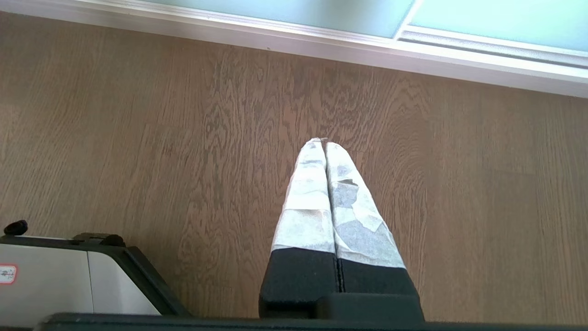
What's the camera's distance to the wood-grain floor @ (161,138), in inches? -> approximately 25.2 inches
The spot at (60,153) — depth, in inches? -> approximately 24.5 inches
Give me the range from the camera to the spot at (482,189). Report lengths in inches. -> approximately 25.7 inches
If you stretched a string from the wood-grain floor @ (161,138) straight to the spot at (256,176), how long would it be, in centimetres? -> approximately 22.2 centimetres
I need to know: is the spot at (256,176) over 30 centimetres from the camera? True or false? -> true
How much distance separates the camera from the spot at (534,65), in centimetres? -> approximately 63.8 centimetres
